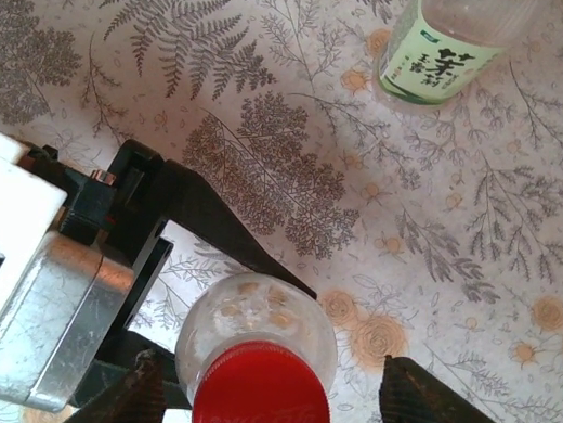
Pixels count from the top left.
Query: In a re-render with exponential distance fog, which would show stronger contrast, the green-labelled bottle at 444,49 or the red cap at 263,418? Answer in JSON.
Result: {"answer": "the red cap"}
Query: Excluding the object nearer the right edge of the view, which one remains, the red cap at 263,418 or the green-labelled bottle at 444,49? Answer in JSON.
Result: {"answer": "the red cap"}
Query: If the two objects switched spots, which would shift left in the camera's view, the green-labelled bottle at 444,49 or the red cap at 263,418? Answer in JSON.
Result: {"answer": "the green-labelled bottle"}
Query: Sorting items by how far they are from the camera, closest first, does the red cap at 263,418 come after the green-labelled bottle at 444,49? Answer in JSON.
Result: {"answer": "no"}
